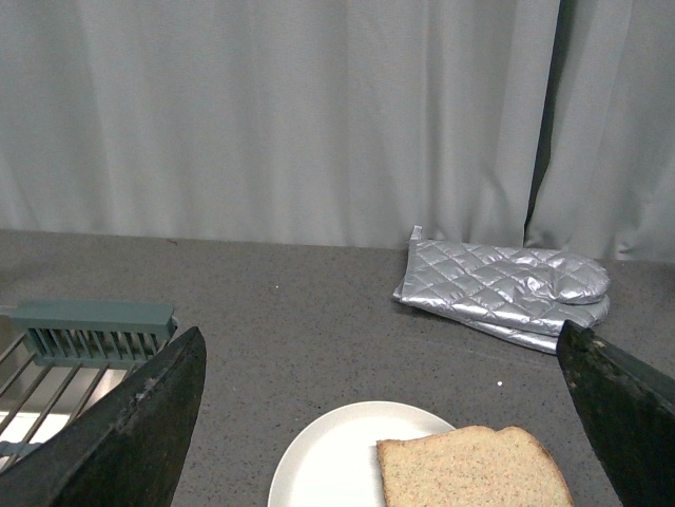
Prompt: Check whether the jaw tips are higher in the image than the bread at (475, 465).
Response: yes

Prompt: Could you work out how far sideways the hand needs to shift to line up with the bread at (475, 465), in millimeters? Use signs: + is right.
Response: +102

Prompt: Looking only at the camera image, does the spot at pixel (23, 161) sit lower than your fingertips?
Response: no

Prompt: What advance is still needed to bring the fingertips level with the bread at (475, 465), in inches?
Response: 5.2

